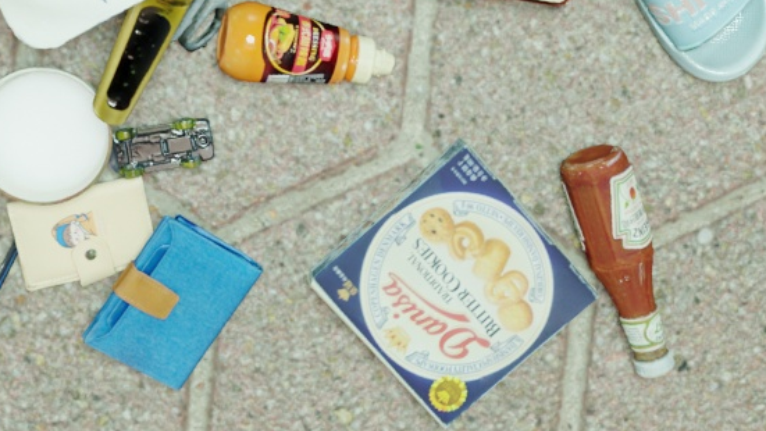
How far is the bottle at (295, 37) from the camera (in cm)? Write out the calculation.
Opposite edges: (219, 29), (391, 72)
Real size ≈ 14.8 cm
Size in the image = √((391 - 219)² + (72 - 29)²) = 177 px
Focal length ≈ 1280 px
Depth = focal length × real size / size in the image = 1280 × 14.8 / 177 = 107.0 cm
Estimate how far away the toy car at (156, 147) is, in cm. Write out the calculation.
Opposite edges: (111, 155), (213, 139)
Real size ≈ 8.7 cm
Size in the image = √((213 - 111)² + (155 - 139)²) = 103 px
Depth = focal length × real size / size in the image = 1280 × 8.7 / 103 = 108.1 cm
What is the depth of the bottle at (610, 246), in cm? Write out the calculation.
Opposite edges: (586, 147), (660, 376)
Real size ≈ 20.9 cm
Size in the image = √((660 - 586)² + (376 - 147)²) = 241 px
Depth = focal length × real size / size in the image = 1280 × 20.9 / 241 = 111.0 cm
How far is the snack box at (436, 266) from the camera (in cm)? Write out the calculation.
Opposite edges: (373, 353), (528, 214)
Real size ≈ 18.1 cm
Size in the image = √((528 - 373)² + (353 - 214)²) = 208 px
Depth = focal length × real size / size in the image = 1280 × 18.1 / 208 = 111.4 cm
